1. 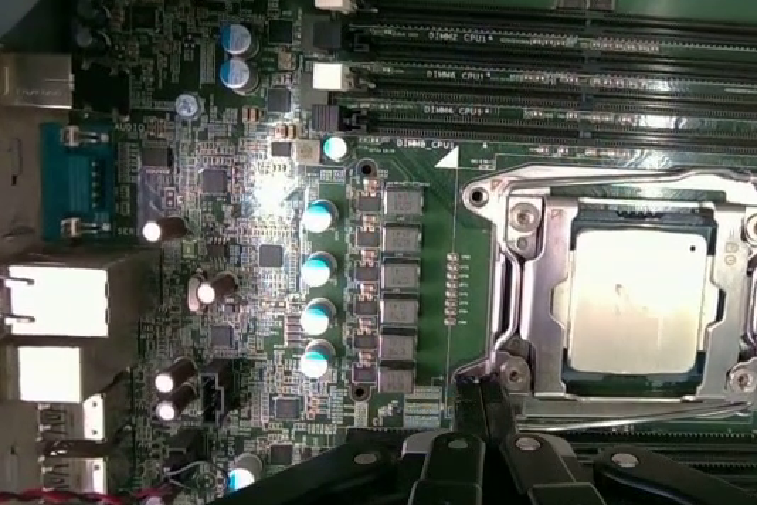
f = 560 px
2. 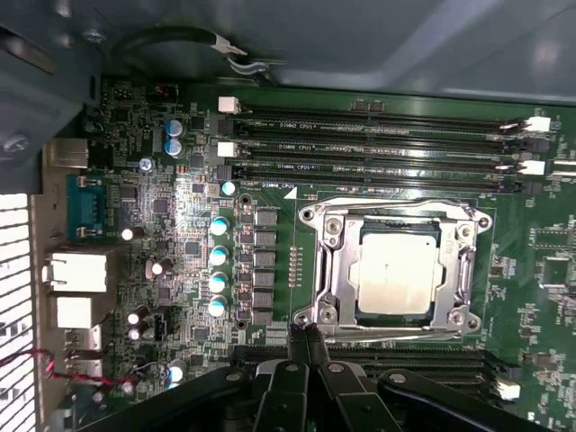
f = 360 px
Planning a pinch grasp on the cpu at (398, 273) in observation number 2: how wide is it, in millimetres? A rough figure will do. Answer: 44 millimeters.
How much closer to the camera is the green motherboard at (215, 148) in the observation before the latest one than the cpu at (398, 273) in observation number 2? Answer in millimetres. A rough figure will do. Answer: 25 millimeters.
